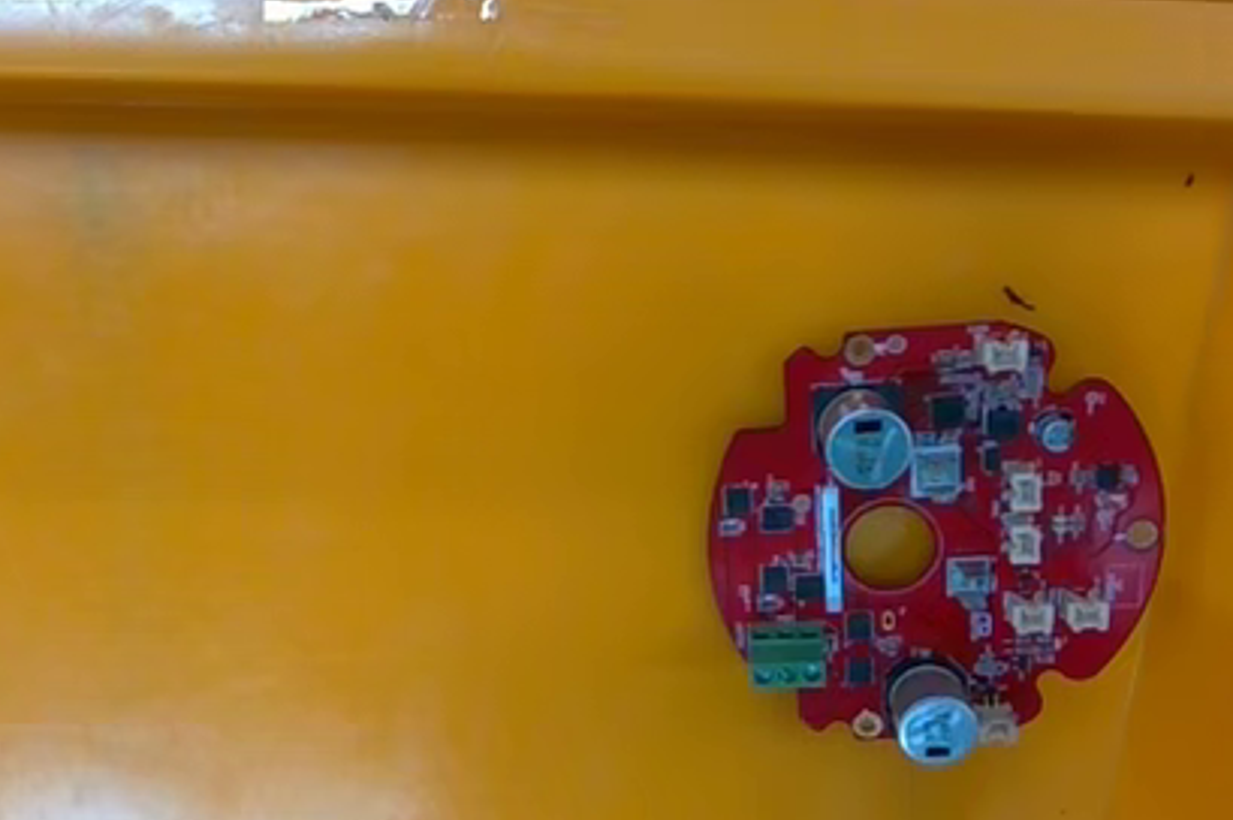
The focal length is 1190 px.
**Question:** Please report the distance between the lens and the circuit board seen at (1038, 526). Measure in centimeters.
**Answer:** 23.7 cm

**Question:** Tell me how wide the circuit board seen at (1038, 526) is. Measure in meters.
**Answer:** 0.091 m

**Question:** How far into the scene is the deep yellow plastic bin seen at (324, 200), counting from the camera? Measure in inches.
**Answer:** 8.9 in

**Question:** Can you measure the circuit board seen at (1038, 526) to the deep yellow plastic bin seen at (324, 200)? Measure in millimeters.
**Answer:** 155 mm

